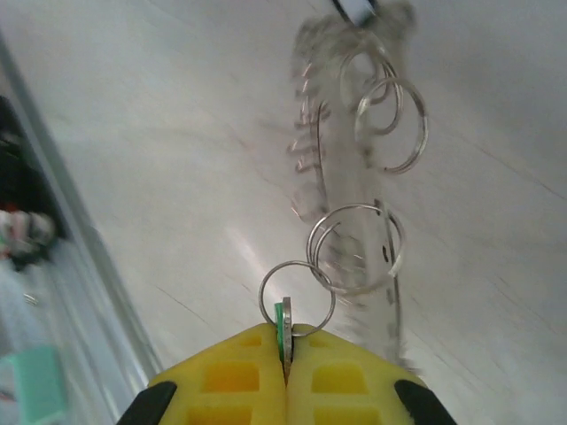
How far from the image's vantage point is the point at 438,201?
191mm

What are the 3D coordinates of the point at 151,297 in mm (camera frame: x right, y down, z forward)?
(-99, 64, 268)

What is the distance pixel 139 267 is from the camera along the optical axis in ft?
0.905

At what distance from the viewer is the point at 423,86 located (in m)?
0.199

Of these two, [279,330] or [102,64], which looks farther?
[102,64]

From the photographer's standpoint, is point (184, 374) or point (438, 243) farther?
point (438, 243)

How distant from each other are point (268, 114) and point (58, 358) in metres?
0.273

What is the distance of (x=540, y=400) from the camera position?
164 mm

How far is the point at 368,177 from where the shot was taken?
0.207 metres

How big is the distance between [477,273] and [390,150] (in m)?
0.082

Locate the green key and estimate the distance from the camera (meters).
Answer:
(283,321), 0.082 meters

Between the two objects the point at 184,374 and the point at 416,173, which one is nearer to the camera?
the point at 184,374

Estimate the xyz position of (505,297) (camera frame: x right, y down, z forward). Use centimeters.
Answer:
(11.4, 4.2, 17.3)

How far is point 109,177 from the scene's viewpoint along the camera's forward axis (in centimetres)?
30.0

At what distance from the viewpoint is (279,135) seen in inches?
9.25

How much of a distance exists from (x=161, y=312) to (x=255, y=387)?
21.2 cm

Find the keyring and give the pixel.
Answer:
[356, 250]

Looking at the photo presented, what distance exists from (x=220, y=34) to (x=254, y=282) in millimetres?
188

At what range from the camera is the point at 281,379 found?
64 mm
